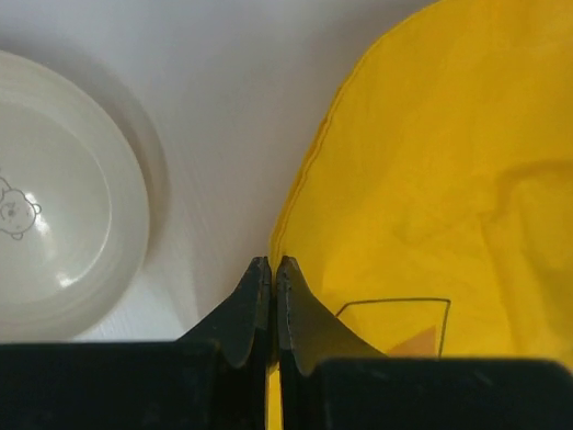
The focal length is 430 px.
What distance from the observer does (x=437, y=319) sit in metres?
0.35

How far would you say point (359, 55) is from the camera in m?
0.29

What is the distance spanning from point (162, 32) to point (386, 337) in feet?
0.91

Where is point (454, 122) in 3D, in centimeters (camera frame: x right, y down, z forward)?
(12.0, -6.6, 30.9)

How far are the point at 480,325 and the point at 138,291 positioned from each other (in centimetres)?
27.7

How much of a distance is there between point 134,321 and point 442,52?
284 mm

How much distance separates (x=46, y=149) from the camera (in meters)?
0.27

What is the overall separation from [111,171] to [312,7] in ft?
0.57

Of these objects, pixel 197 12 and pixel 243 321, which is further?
pixel 197 12

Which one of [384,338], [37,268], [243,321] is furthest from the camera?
[384,338]

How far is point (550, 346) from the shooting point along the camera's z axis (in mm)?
361

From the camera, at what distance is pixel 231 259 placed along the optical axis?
1.038ft

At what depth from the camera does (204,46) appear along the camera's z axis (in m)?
0.28

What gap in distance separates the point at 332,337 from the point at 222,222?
233mm

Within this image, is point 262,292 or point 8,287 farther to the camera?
point 8,287

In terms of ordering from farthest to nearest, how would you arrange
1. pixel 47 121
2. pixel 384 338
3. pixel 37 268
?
pixel 384 338, pixel 37 268, pixel 47 121

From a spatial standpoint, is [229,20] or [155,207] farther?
[155,207]

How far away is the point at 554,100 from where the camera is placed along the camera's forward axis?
314mm

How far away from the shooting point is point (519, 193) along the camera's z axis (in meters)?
0.34

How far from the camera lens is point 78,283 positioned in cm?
29.9

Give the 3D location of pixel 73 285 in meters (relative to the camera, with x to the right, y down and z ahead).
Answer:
(-0.152, 0.051, 0.300)

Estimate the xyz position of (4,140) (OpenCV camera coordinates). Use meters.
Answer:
(-0.182, -0.048, 0.268)

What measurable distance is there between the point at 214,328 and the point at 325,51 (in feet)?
0.81
